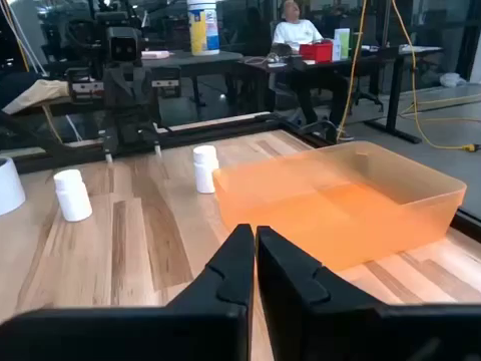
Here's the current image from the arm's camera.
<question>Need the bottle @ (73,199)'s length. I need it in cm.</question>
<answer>7.5 cm</answer>
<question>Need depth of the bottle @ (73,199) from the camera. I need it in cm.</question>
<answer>47.5 cm</answer>
